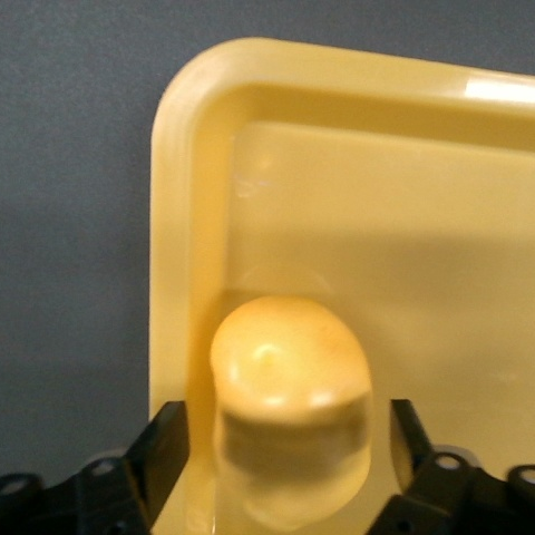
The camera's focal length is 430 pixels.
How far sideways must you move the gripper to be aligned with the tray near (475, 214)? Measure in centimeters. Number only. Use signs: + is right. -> 8.1
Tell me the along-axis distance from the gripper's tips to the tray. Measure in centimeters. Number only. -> 3.5
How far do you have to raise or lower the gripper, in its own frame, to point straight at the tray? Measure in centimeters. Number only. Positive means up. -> 8.5
